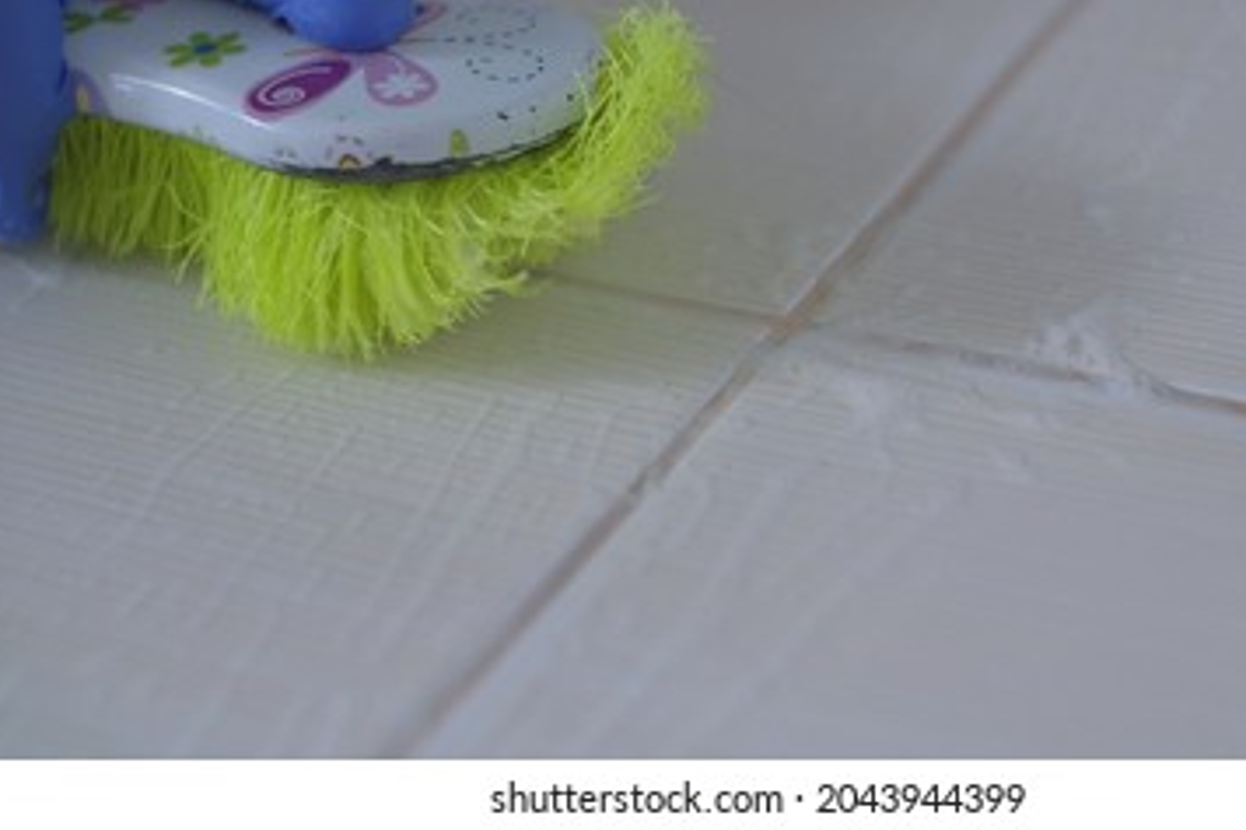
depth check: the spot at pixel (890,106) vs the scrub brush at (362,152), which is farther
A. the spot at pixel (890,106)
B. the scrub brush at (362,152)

A.

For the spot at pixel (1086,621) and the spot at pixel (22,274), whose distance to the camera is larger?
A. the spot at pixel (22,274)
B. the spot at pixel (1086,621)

A.

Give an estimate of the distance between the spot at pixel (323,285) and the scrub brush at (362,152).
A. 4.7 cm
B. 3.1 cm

B.

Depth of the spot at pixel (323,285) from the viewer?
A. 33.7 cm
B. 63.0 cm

B.

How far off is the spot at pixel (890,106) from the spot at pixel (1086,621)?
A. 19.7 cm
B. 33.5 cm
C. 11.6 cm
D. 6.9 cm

A.

